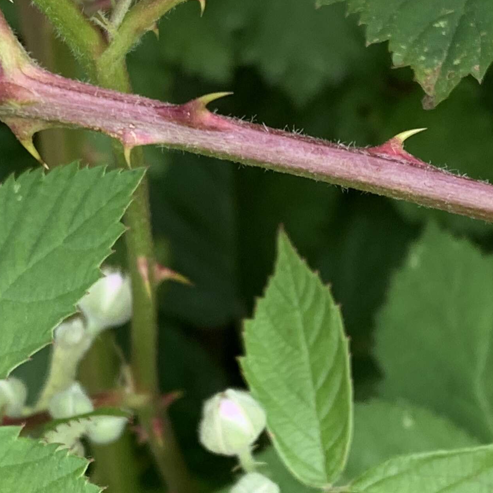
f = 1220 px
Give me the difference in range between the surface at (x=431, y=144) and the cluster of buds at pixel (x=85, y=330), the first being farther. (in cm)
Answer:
approximately 10.5 centimeters
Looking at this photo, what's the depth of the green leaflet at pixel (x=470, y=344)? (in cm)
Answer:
approximately 21.9 centimeters
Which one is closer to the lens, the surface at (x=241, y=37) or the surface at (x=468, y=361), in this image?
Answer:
the surface at (x=468, y=361)
